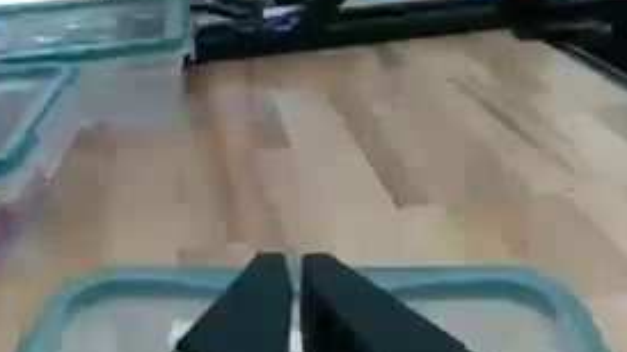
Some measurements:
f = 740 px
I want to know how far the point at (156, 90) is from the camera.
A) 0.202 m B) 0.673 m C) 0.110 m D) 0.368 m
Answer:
B
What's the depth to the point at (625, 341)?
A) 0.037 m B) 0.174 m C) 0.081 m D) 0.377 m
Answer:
D
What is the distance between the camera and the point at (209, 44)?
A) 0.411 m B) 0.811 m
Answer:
B
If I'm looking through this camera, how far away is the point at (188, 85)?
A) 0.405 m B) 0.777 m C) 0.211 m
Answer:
B
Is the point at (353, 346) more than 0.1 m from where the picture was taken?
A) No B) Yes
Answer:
A
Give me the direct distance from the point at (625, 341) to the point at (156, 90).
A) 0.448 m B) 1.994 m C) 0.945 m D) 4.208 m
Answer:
A
